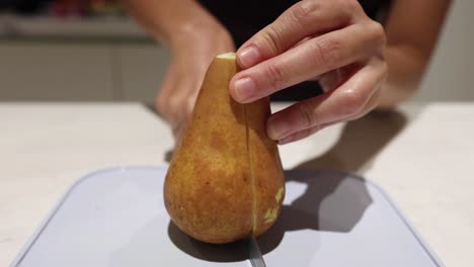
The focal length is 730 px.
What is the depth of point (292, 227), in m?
0.471
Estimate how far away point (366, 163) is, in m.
0.593
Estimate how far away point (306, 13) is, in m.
0.439
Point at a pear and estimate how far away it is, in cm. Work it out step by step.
Pixel: (225, 166)
Edges: (221, 243), (229, 53)
Span in pixels = √((229 - 221)² + (243 - 53)²) = 190 px
Actual span ≈ 11.3 cm
Distance = focal length · actual span / span in pixels = 730 · 11.3 / 190 = 43.4 cm
